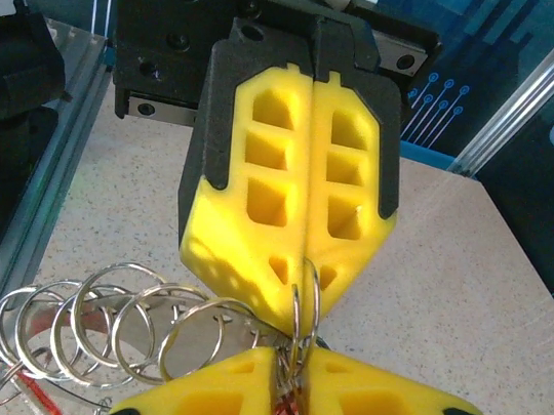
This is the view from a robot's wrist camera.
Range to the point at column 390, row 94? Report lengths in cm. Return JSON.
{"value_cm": 11.0}
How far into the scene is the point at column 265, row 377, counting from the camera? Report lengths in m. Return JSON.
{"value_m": 0.073}
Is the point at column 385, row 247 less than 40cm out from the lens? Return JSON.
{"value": false}
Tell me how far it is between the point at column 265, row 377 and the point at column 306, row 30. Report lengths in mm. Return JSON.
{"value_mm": 91}
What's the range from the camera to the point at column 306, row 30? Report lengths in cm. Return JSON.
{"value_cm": 11.3}
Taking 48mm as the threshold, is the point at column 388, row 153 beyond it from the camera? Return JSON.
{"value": true}
